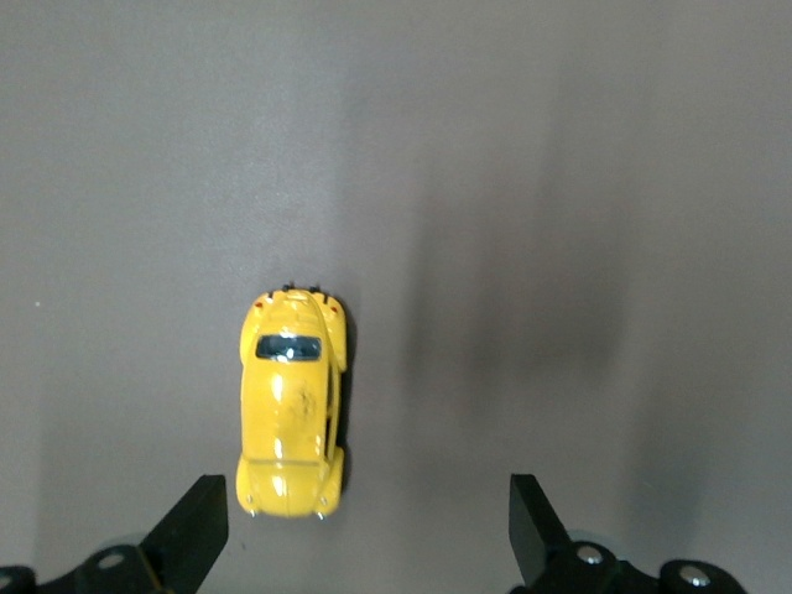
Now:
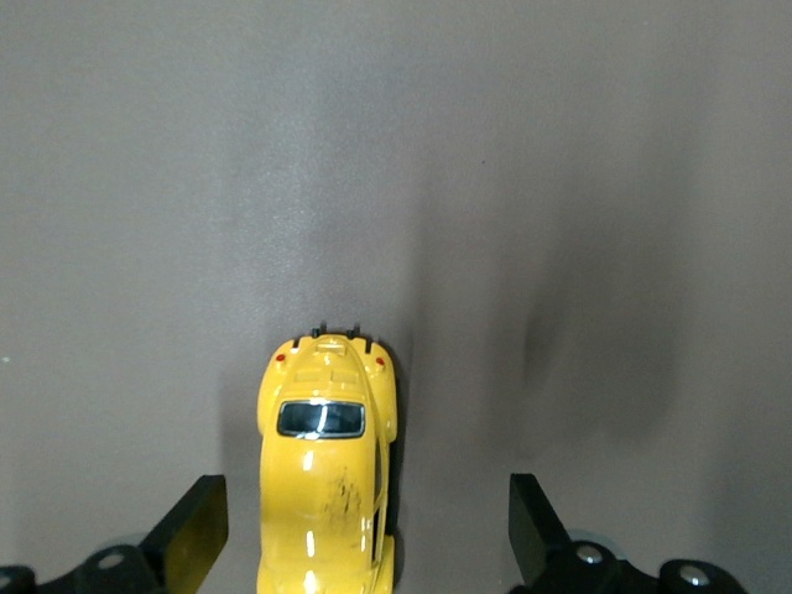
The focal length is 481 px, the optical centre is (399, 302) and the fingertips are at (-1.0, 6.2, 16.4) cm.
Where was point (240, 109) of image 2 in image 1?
[231, 113]
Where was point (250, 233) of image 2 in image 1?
[237, 209]
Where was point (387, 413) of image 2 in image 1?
[339, 349]
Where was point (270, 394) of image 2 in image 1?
[250, 331]
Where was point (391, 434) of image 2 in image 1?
[342, 365]
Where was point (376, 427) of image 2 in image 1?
[330, 356]
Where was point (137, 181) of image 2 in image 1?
[148, 165]
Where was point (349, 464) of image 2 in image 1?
[308, 379]
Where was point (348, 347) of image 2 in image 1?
[310, 298]
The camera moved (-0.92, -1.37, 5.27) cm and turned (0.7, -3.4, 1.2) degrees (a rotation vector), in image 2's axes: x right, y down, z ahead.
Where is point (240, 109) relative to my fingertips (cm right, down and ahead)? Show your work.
In image 1: (231, 113)
Lens distortion: small
With the camera's turn undone = (231, 113) rotated by (-0.7, 3.4, -1.2) degrees = (259, 126)
Disparity in x = 259 − 240 = 19 px
Pixels from centre = 259 − 399 = -140 px
Depth = (focal length × move right − pixels from centre × move ahead) ÷ disparity = (481 × (-0.92) − (-140) × 5.27) ÷ 19 = (-442.52 − (-737.8)) ÷ 19 = 295.28 ÷ 19 = 15.5 cm
Right of the camera = (x − centre x) × depth ÷ focal length = (240 − 399) × 15.5 ÷ 481 = -5.1 cm
Down from the camera = (y − centre y) × depth ÷ focal length = (109 − 302) × 15.5 ÷ 481 = -6.2 cm
From the fingertips = (right, down, depth) − fingertips = (-5.1, -6.2, 15.5) − (-1.0, 6.2, 16.4) = (-4.1, -12.4, -0.9) cm
Would the fingertips close on that exact spot? no
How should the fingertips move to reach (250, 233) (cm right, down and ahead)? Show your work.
In image 1: (237, 209)
Lens distortion: small, but the point shifts too little to triangulate reliably
Estimated depth ≈ 16.2 cm
Right of the camera = (x − centre x) × depth ÷ focal length = (250 − 399) × 16.2 ÷ 481 = -5.0 cm
Down from the camera = (y − centre y) × depth ÷ focal length = (233 − 302) × 16.2 ÷ 481 = -2.3 cm
From the fingertips = (right, down, depth) − fingertips = (-5.0, -2.3, 16.2) − (-1.0, 6.2, 16.4) = (-4.0, -8.5, -0.2) cm
Would the fingertips close on that exact spot? no
